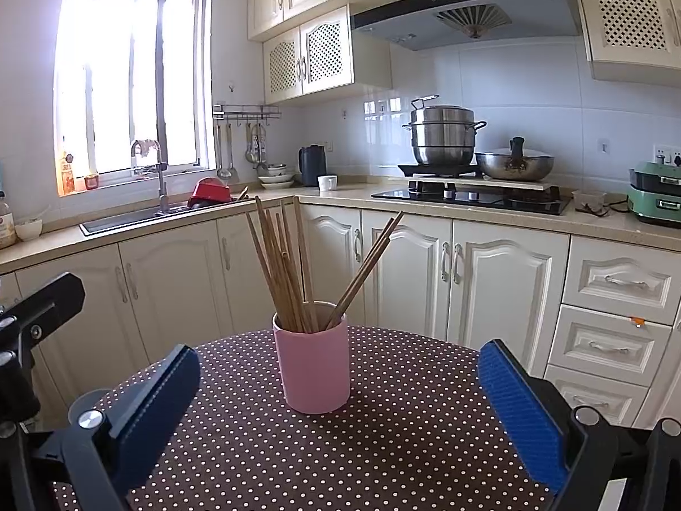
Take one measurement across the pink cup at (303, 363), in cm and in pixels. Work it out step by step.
Actual size ~ 6.9 cm
Edges: (278, 365), (349, 361)
Size in pixels = sqrt((349 - 278)**2 + (365 - 361)**2) = 71 px
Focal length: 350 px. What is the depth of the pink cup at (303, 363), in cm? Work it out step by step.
Distance = focal length * actual size / size in pixels = 350 * 6.9 / 71 = 34.0 cm
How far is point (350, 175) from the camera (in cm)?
193.6
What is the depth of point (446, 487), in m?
0.229
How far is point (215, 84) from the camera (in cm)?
167.1
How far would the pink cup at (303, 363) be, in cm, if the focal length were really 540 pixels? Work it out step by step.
Distance = focal length * actual size / size in pixels = 540 * 6.9 / 71 = 52.5 cm
